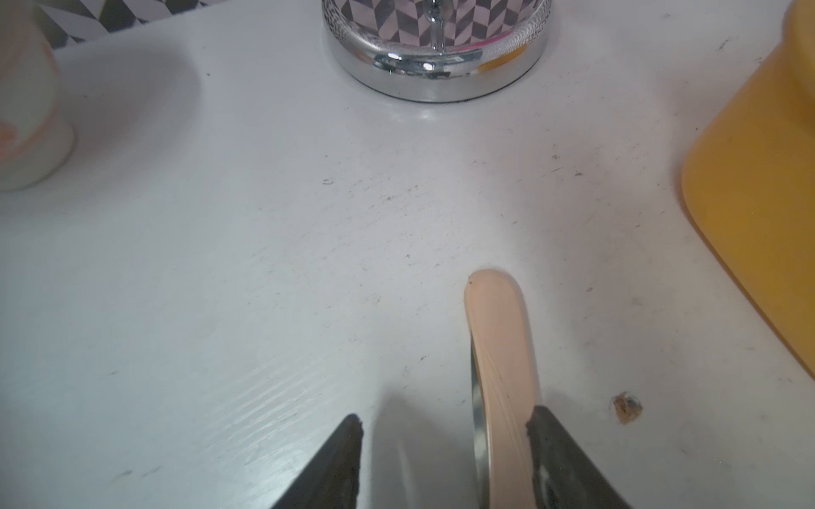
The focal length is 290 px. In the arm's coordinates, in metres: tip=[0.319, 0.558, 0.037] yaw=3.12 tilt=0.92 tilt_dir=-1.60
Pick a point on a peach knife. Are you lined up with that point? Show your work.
Peach knife: at (498, 335)
Where the gripper would land, going straight down: (429, 424)
Offset right in the picture ≈ 0.026 m
Offset up in the picture ≈ 0.029 m
Picture right, in the arm's axes = (cos(yaw), sin(yaw)) = (cos(3.12), sin(3.12)) = (-1.000, 0.022)
Picture up, in the arm's axes = (-sin(yaw), cos(yaw)) = (-0.022, -1.000)
Move = offset right * picture right + offset up * picture up = 0.026 * (-1.000, 0.022) + 0.029 * (-0.022, -1.000) = (-0.027, -0.028) m
New position = tip + move = (0.319, 0.558) + (-0.027, -0.028) = (0.292, 0.530) m
Length of the move = sqrt((-0.027)^2 + (-0.028)^2) = 0.039 m
Lined up (within 0.02 m)? 0.039 >= 0.02, so no
